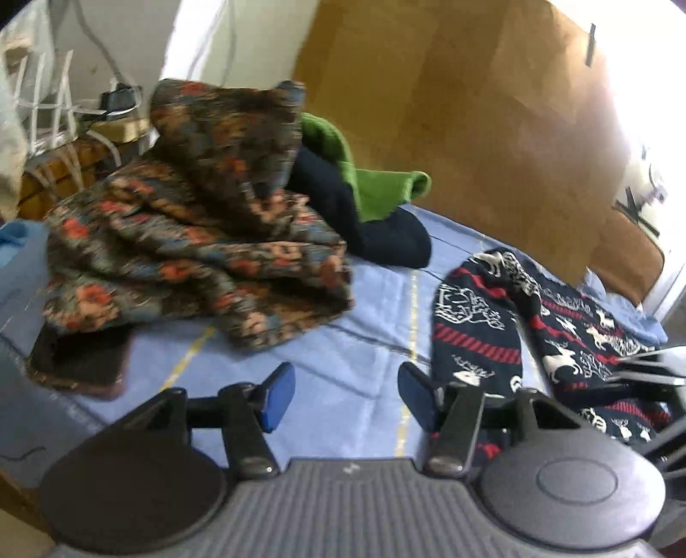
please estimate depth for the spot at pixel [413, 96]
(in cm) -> 50.4
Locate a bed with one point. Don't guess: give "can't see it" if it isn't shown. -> [343, 343]
